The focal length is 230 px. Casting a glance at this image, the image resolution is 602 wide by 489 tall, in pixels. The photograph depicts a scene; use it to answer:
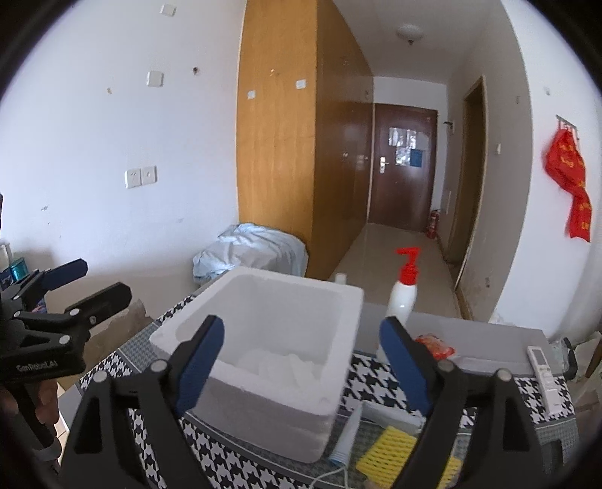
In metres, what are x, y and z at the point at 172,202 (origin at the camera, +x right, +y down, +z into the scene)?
(-0.709, -0.292, 1.101)

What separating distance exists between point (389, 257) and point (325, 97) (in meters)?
1.88

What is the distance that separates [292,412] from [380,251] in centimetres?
272.1

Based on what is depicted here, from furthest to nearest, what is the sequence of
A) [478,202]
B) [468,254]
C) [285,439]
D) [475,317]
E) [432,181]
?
1. [432,181]
2. [468,254]
3. [478,202]
4. [475,317]
5. [285,439]

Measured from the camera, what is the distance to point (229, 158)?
1.43 m

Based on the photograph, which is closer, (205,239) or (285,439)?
(285,439)

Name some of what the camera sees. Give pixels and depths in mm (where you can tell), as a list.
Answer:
- white cloth (280, 366): 300 mm
- red-capped pump bottle (404, 293): 304 mm
- foam box (263, 376)

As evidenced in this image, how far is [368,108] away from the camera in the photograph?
8.652ft

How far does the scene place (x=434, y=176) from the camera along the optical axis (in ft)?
9.93

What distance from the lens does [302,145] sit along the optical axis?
1.28 meters

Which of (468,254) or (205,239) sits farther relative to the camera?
(468,254)

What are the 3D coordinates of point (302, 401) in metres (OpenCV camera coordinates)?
(0.001, 0.100, 0.136)

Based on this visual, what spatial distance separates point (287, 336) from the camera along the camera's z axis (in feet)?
1.04

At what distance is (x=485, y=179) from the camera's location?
1.36 meters

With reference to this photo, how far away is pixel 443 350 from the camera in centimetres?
32.5

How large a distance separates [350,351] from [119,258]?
3.761ft

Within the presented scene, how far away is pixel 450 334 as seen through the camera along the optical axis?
1.283 feet

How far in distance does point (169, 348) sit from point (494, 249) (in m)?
1.73
